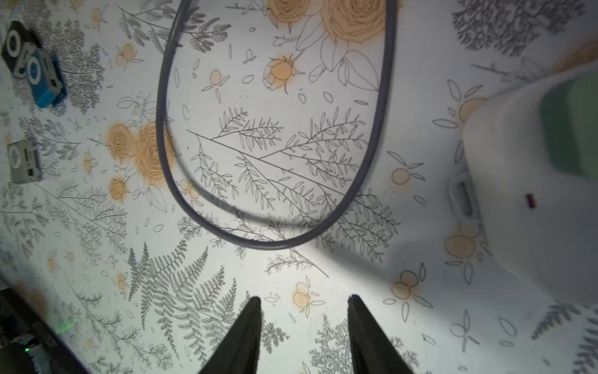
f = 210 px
Measured from the camera, is the point at column 97, row 142 farther than the point at column 531, row 112? Yes or no?
yes
Tell me the distance between the camera and the point at column 184, row 198. Answer in millimetres.
about 162 millimetres
Kindly provide the distance between the point at column 394, row 45 and the point at column 129, row 50. Answer in millimetres.
about 198 millimetres
What is the distance between the point at column 530, row 146 and the point at column 418, row 16, measured point to point? Answer in millimetres.
about 76 millimetres
Which of the two, the point at column 418, row 16 or the point at column 129, row 50, is further from the camera?
the point at column 129, row 50
Depth estimate for the point at column 530, row 146, please. Answer in millimetres.
about 71 millimetres
